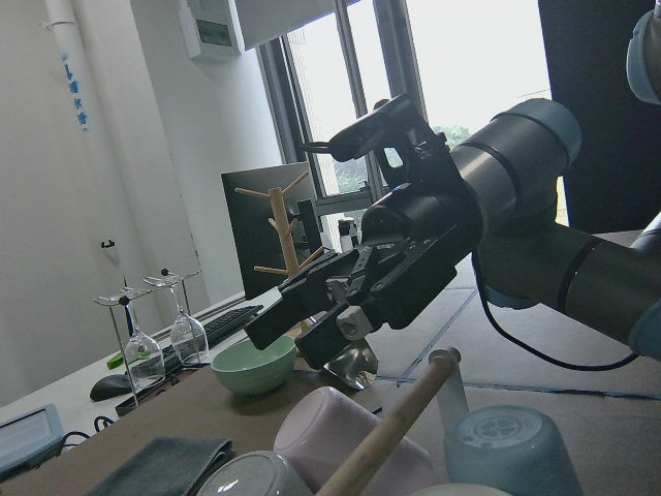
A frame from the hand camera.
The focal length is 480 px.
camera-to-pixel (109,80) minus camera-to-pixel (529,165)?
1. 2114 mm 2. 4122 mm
1
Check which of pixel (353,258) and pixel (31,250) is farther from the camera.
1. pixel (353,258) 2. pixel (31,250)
2
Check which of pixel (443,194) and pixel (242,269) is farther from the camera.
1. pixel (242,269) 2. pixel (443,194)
1
